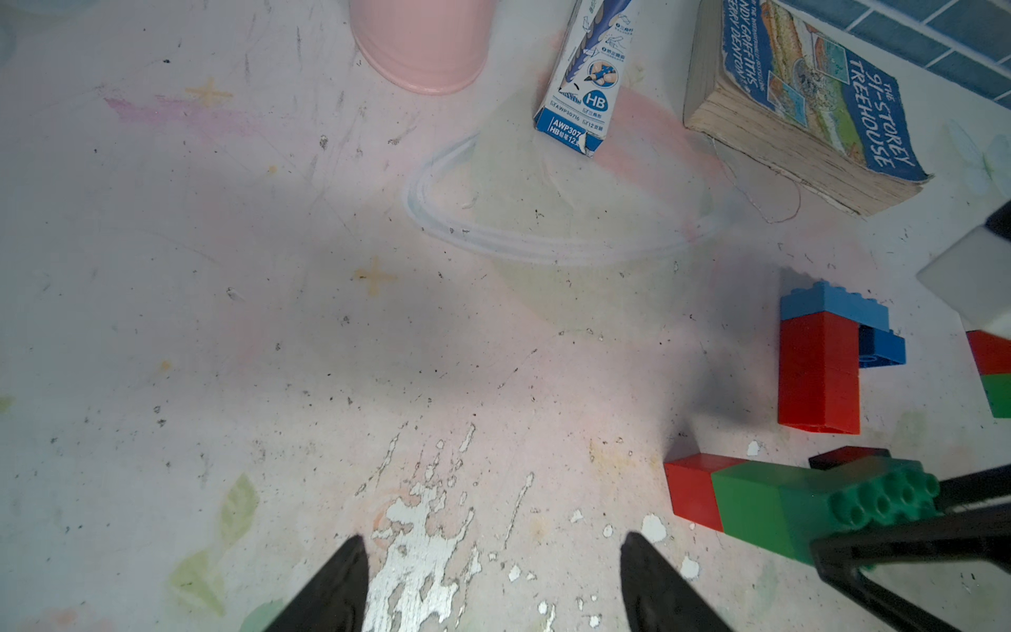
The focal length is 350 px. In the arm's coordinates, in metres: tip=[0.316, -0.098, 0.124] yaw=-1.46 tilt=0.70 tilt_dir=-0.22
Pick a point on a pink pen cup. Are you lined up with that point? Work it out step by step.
Pink pen cup: at (423, 40)
Going straight down, the gripper lands at: (440, 469)
Gap right in the picture ≈ -0.021 m
Gap up in the picture ≈ 0.231 m
Picture right, in the arm's axes = (cos(yaw), sin(yaw)) = (cos(-1.46), sin(-1.46)) = (0.111, -0.994)
Picture up, in the arm's axes = (-sin(yaw), cos(yaw)) = (0.994, 0.111)
Move = gap right × picture right + gap up × picture up = -0.021 × (0.111, -0.994) + 0.231 × (0.994, 0.111) = (0.227, 0.047) m
New position = tip + move = (0.316, -0.098) + (0.227, 0.047) = (0.543, -0.051) m
Distance to move = √(0.227² + 0.047²) = 0.232 m
Lined up (within 0.02 m)? 0.232 ≥ 0.02, so no
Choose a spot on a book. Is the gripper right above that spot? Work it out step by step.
Book: at (784, 95)
Going straight down, the gripper lands at: (440, 469)
Gap right in the picture ≈ 0.256 m
Gap up in the picture ≈ 0.257 m
Picture right, in the arm's axes = (cos(yaw), sin(yaw)) = (cos(-1.46), sin(-1.46)) = (0.111, -0.994)
Picture up, in the arm's axes = (-sin(yaw), cos(yaw)) = (0.994, 0.111)
Move = gap right × picture right + gap up × picture up = 0.256 × (0.111, -0.994) + 0.257 × (0.994, 0.111) = (0.284, -0.226) m
New position = tip + move = (0.316, -0.098) + (0.284, -0.226) = (0.600, -0.324) m
Distance to move = √(0.284² + (-0.226)²) = 0.363 m
Lined up (within 0.02 m)? 0.363 ≥ 0.02, so no
